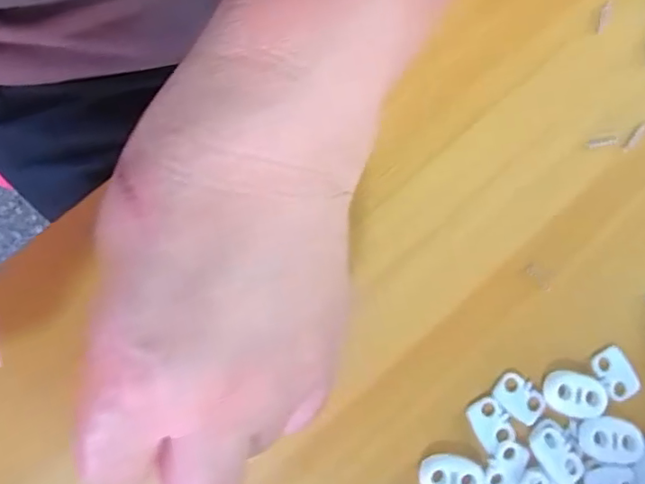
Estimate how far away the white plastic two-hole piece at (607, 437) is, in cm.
19.2
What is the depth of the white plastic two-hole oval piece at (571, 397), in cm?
19.6
